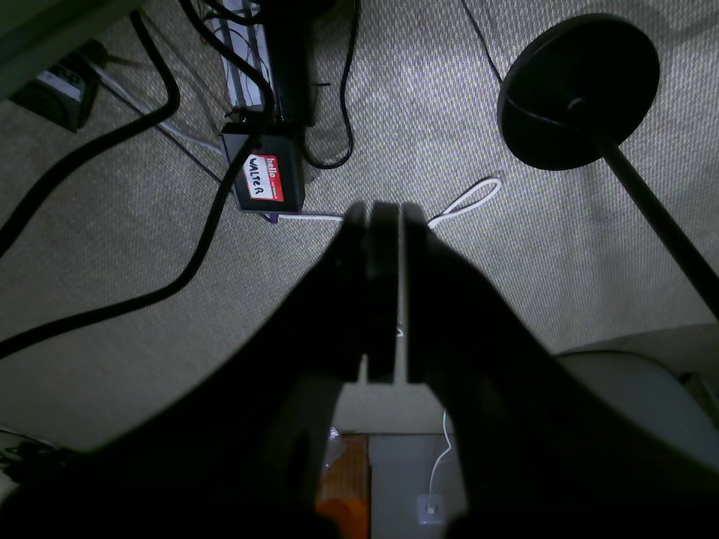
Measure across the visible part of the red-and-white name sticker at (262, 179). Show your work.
Physical span ≈ 7.0 cm
Edge pixels: (259, 154), (265, 200)
Apparent span = sqrt((265 - 259)^2 + (200 - 154)^2) = 46 px
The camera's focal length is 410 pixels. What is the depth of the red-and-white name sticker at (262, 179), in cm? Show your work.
Distance = focal length * physical span / apparent span = 410 * 7.0 / 46 = 62.4 cm
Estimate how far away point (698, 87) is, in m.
0.592
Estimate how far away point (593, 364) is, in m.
1.113
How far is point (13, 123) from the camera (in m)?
0.604
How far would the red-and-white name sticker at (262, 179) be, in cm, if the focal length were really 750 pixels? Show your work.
Distance = focal length * physical span / apparent span = 750 * 7.0 / 46 = 114.1 cm
